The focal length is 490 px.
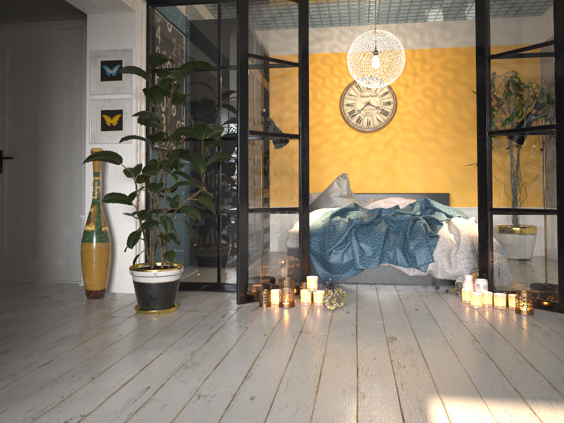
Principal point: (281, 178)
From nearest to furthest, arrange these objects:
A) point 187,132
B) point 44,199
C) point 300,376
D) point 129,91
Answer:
point 300,376 < point 187,132 < point 129,91 < point 44,199

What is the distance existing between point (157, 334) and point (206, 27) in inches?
95.4

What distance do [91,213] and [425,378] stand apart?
8.56ft

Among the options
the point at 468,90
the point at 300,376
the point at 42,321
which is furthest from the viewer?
the point at 468,90

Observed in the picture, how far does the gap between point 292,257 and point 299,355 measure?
1.34 meters

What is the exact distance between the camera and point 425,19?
20.2 feet

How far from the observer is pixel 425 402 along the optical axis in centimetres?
183

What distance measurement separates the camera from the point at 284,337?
2.63 meters

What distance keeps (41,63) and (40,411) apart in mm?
3494

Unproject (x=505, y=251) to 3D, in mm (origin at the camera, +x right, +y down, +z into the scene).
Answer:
(1577, 516, 3432)

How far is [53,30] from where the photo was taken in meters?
4.35

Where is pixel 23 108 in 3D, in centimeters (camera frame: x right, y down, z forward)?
(-234, -63, 442)

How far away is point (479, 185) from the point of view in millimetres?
3593

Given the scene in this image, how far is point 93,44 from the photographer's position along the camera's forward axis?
392 cm

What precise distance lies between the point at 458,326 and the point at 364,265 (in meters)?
1.23

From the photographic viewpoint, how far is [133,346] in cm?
250

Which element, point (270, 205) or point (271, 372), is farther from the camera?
point (270, 205)

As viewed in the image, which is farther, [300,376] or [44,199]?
[44,199]

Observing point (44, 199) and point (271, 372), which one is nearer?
point (271, 372)

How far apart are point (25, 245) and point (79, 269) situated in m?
0.57

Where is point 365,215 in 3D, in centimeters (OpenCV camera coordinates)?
(75, 34, 438)

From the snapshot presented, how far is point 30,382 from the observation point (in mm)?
2029

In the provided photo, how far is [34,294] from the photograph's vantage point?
378 cm
